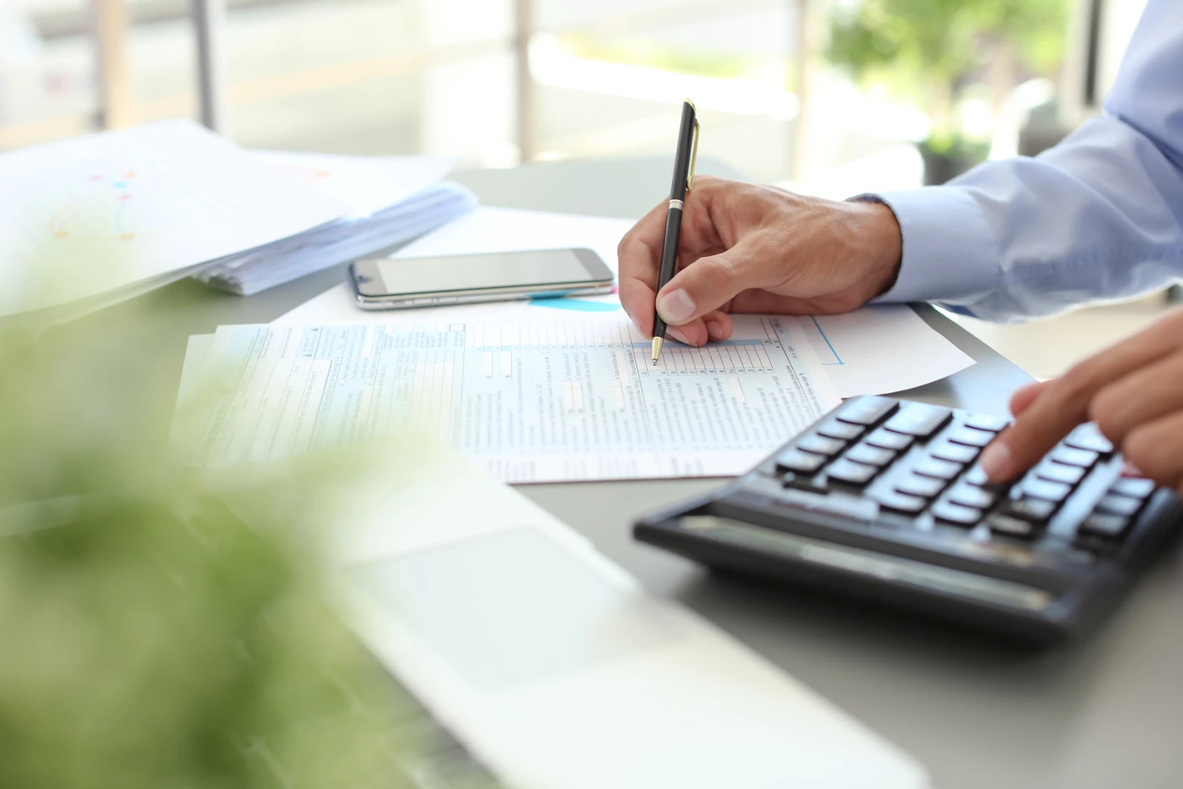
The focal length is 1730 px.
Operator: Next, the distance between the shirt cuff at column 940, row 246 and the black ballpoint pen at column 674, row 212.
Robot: 0.143 meters
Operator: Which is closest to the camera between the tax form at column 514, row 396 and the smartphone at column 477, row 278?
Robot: The tax form
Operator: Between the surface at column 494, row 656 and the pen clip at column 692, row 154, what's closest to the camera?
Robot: The surface at column 494, row 656
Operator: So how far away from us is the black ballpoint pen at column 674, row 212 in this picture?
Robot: 0.872 meters
